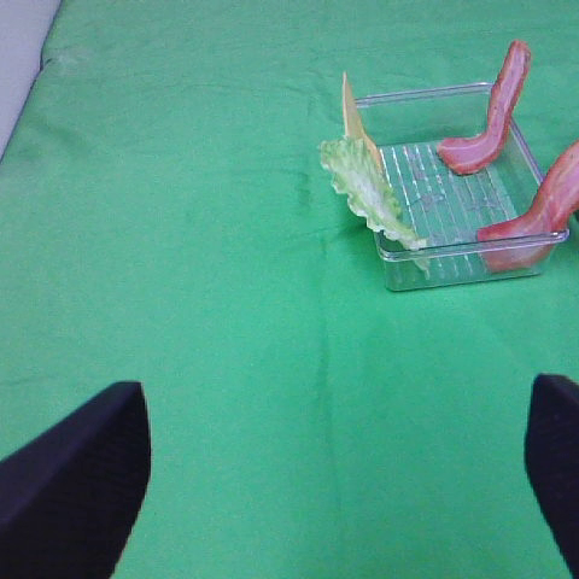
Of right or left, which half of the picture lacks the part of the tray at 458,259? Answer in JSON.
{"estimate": "left"}
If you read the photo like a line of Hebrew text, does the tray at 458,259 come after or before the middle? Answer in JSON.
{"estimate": "before"}
